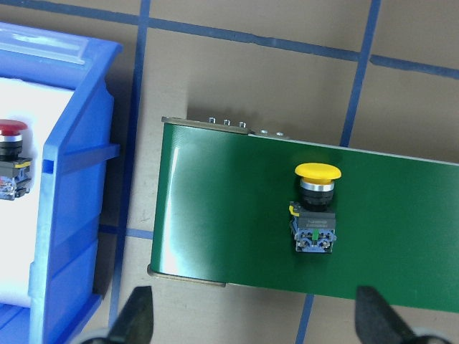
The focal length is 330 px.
How should I move, left or right, to get my gripper in line with the yellow-capped button at (314, 172)? right
Tell me the along-axis distance from the gripper's tips to the red-capped button at (10, 127). I need it in cm. around 19.4 cm
How far does the red-capped button at (10, 127) sit to either side of the jaws? I need it in cm. 24.3 cm left
Is moving up or moving down in the wrist cam view what aims the gripper at the red-capped button at (10, 127)? up
In gripper-forward terms, how far away is the yellow-capped button at (314, 172) from the tips? I need it in cm. around 14.5 cm
